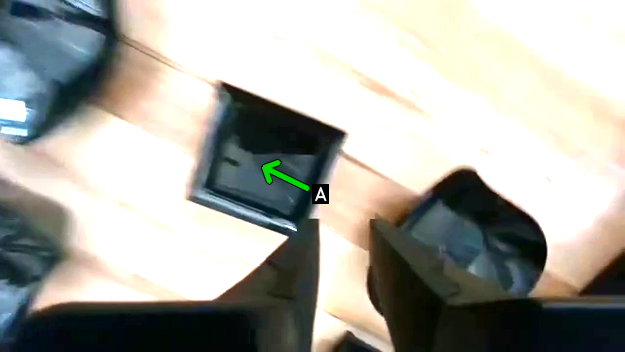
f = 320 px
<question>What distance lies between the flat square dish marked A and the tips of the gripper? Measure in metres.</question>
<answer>0.069 m.</answer>
